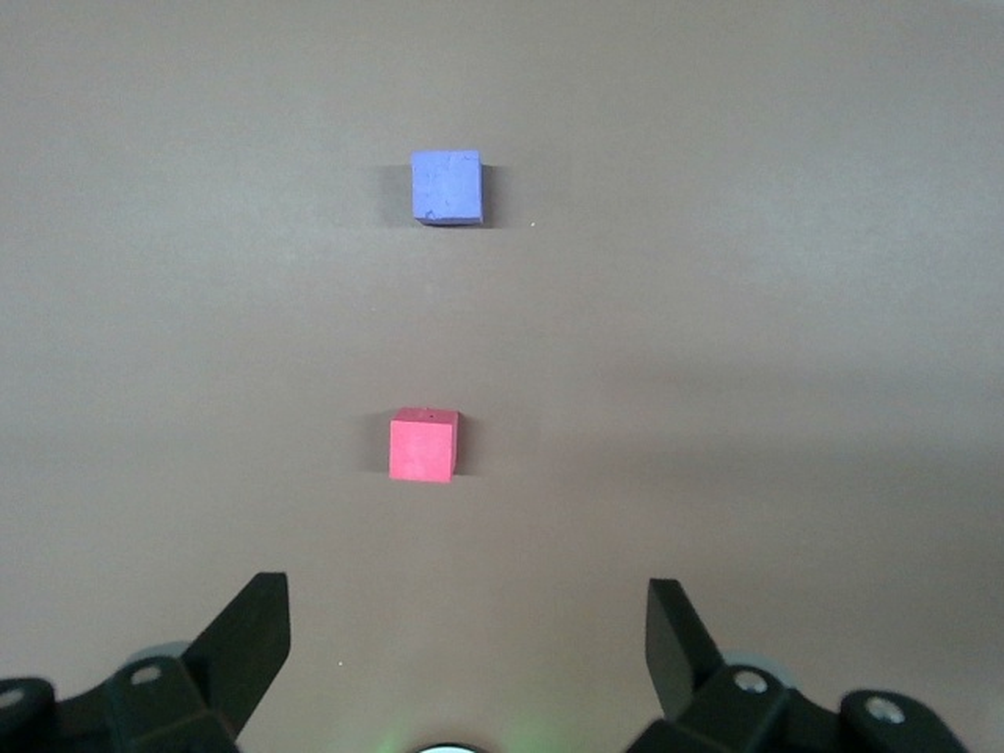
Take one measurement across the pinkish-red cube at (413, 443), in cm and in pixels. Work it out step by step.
Real span ~ 6.2 cm
Edge pixels: (391, 442), (455, 447)
Span in pixels = sqrt((455 - 391)**2 + (447 - 442)**2) = 64 px
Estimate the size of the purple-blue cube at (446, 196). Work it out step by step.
Real span ~ 6.4 cm
Edge pixels: (445, 150), (448, 224)
Span in pixels = sqrt((448 - 445)**2 + (224 - 150)**2) = 74 px
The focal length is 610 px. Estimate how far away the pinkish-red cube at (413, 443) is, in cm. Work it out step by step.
Distance = focal length * real span / span in pixels = 610 * 6.2 / 64 = 59.1 cm
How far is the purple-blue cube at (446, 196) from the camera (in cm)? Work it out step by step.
Distance = focal length * real span / span in pixels = 610 * 6.4 / 74 = 52.8 cm
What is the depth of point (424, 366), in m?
0.634
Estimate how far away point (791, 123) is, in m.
0.594
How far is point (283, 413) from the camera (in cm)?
64.3
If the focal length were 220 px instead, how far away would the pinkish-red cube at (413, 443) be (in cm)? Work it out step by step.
Distance = focal length * real span / span in pixels = 220 * 6.2 / 64 = 21.3 cm
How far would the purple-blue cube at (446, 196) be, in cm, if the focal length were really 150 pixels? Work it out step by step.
Distance = focal length * real span / span in pixels = 150 * 6.4 / 74 = 13.0 cm
